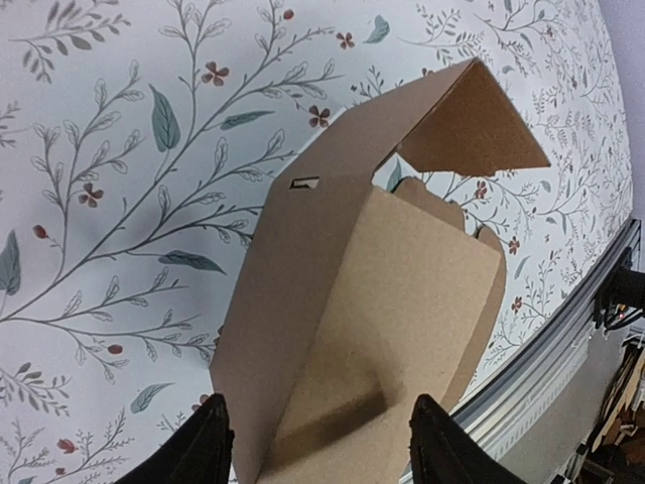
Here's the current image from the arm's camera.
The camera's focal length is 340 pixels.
[INFO] finger-to-carton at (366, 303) gap: 3.7 cm
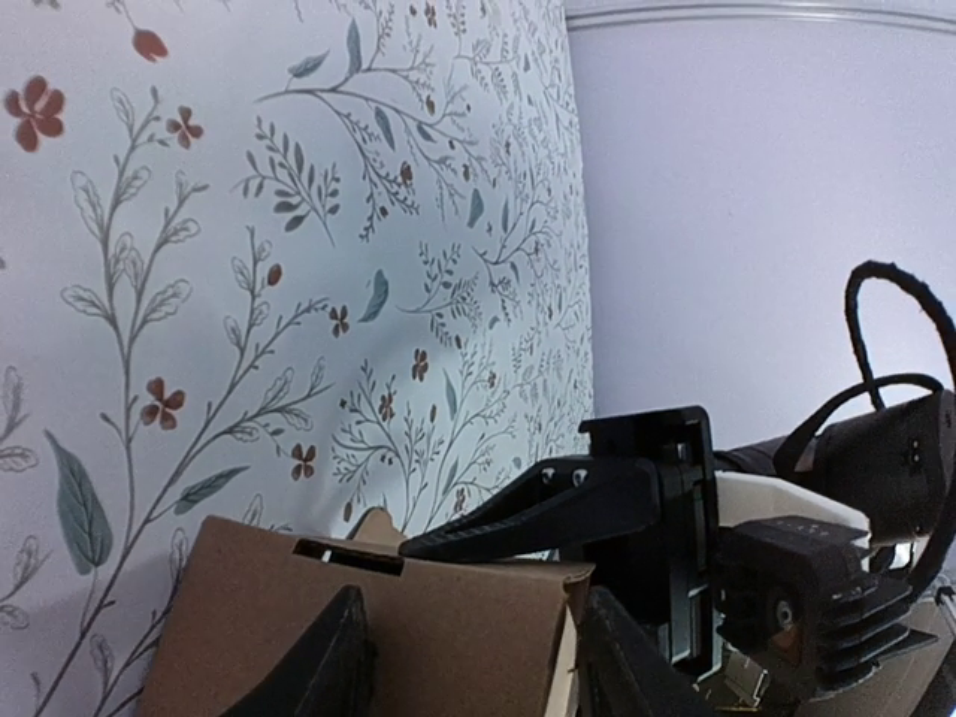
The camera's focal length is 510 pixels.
[INFO] finger-to-box at (475, 641) gap: 0.6 cm
